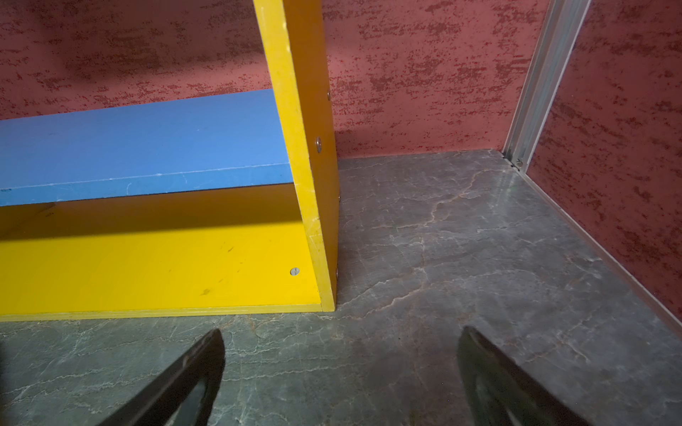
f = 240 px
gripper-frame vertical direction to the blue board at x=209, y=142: up
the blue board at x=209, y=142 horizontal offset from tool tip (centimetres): 9 to the left
